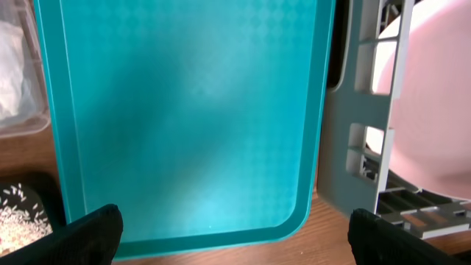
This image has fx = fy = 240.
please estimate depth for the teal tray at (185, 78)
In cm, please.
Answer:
27.3 centimeters
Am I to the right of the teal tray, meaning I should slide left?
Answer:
yes
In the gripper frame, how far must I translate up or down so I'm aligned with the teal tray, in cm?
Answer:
0.9 centimeters up
